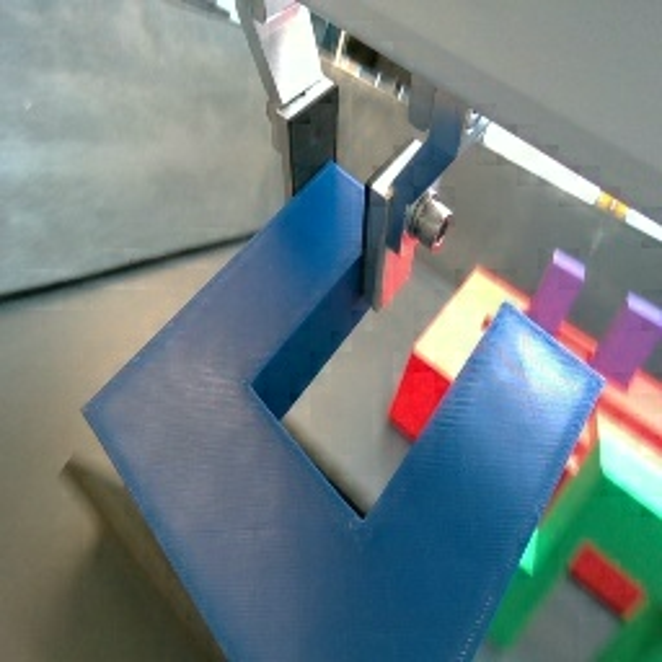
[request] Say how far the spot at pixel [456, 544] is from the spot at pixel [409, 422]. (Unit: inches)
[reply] 7.1 inches.
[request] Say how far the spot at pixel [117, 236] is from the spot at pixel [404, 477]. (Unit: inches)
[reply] 11.6 inches.
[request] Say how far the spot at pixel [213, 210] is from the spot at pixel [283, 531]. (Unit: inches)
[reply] 13.3 inches.
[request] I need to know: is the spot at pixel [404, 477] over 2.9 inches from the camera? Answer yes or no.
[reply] Yes.
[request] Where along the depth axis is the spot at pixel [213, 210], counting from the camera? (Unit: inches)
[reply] 16.6 inches.
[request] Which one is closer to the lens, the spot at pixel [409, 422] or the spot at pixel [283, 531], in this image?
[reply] The spot at pixel [283, 531].
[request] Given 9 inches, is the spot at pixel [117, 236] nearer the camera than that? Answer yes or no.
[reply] No.
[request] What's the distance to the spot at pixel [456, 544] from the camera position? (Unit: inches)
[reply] 5.1 inches.
